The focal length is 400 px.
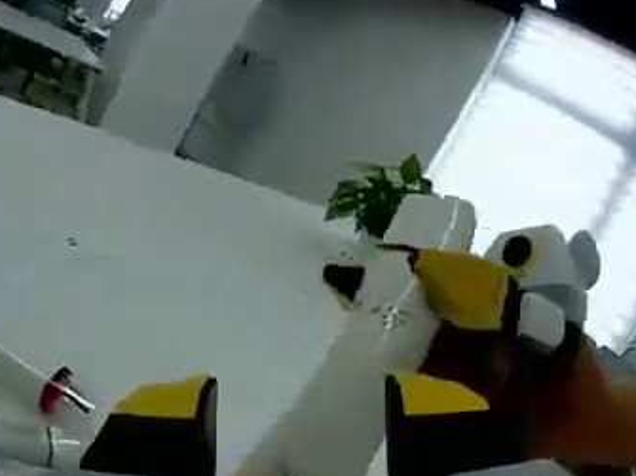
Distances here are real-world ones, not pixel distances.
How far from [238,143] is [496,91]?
80.41 inches

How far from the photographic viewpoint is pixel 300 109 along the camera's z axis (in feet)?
9.742

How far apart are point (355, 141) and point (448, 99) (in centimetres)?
72.0

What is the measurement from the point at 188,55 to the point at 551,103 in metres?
2.593

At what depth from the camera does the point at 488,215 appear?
2329 mm

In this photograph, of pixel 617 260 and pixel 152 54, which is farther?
pixel 152 54

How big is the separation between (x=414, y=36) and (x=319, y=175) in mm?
1272

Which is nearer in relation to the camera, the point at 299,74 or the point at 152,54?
the point at 152,54

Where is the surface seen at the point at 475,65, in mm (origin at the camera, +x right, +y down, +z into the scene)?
(1110, -1161, 2437)

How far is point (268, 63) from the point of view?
3.182 metres

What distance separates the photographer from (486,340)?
0.212 metres

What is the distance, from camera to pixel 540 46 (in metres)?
2.262

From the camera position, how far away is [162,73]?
8.389 feet

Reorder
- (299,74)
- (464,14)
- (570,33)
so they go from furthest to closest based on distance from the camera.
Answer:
(299,74), (464,14), (570,33)

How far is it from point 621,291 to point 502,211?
95.9cm

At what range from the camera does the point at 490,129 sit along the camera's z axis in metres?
2.378

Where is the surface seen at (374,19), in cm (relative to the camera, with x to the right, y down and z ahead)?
(47.4, -170.8, 281.4)

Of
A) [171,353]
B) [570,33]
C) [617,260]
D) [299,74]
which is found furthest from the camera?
[299,74]

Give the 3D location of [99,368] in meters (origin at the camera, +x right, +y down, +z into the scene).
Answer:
(-0.227, 0.145, 0.365)

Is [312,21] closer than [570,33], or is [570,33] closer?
[570,33]

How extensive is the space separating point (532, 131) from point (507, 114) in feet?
0.664

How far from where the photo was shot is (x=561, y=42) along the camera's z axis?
219.5 cm

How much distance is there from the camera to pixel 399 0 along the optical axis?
2.746 metres
